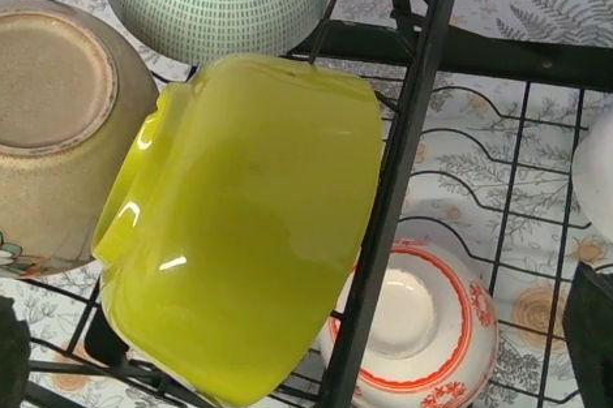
If this photo were printed on thin paper and viewed from the printed side, on which side would the tan bowl @ (17,101) be: left or right?
[A] right
[B] left

B

Should a person facing the camera turn right to look at the tan bowl @ (17,101)?
[A] no
[B] yes

B

